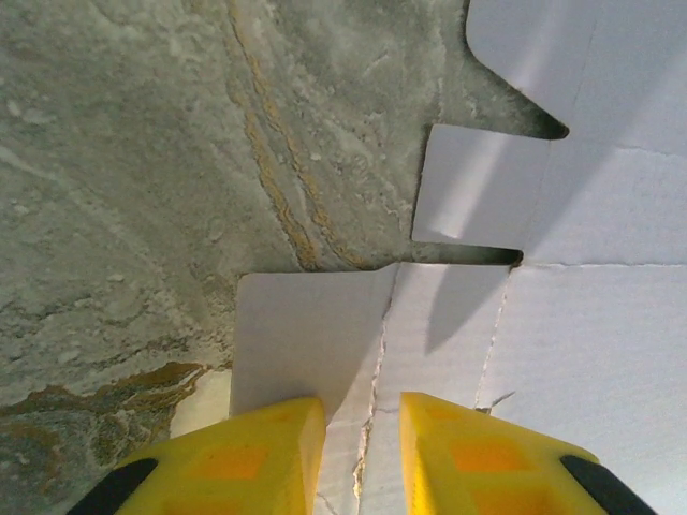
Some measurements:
### Is point (456, 192) nearer to the point the photo was taken from than point (81, 352)?
No.

### Checking: how far is point (379, 54) from my camera right now?
76 millimeters.

### camera to point (500, 409) distance pls
120 millimeters.

### please estimate depth for point (193, 231)
72 millimeters.

### Checking: how far is point (451, 303) from my camera right now?
99 millimeters.

### Quick one: depth of point (595, 269)?
115 millimeters.

### How far is point (193, 231) away from point (451, 303)?
59 millimeters.

